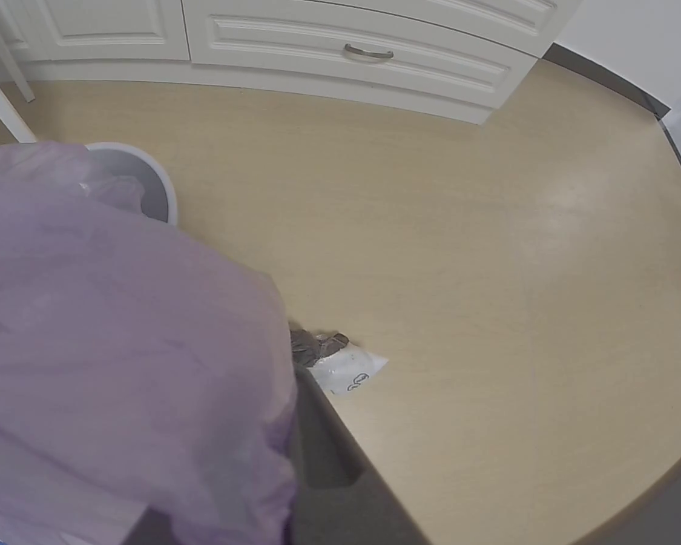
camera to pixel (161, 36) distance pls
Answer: 18.6 inches.
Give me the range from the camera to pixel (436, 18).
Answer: 19.6 inches.
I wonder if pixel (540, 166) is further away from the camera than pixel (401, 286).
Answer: Yes.
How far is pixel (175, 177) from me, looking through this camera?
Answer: 22.0 inches.
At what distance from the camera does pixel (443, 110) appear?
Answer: 30.1 inches.
